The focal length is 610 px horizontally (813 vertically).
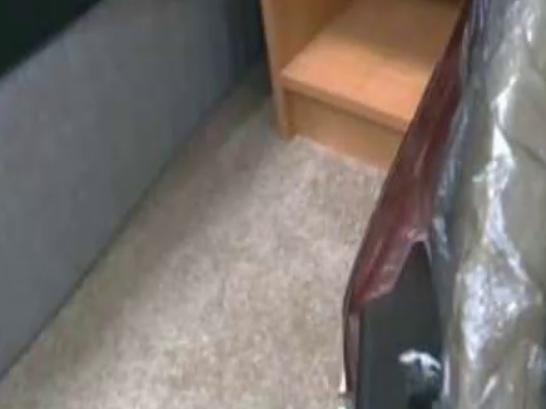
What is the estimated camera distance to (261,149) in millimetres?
712

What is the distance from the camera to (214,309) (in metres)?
0.578

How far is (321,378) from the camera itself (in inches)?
20.24

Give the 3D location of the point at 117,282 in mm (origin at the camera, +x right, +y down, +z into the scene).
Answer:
(-147, 58, 617)

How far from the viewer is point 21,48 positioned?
503 mm

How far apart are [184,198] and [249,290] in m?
0.134

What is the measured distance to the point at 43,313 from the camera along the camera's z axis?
58.9cm

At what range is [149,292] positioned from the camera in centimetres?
60.4

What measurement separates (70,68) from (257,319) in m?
0.221

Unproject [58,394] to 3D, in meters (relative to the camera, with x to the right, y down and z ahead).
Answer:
(-0.180, 0.123, 0.545)

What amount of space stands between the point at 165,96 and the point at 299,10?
160 millimetres

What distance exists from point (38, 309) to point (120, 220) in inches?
4.31

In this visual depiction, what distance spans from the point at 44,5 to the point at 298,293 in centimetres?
27.1

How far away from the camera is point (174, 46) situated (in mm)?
656

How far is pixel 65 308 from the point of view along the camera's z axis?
0.605 m

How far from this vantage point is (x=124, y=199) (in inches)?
25.59

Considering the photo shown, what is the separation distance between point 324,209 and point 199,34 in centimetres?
19.6

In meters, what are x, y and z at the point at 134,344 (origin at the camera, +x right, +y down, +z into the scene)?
(-0.121, 0.095, 0.567)
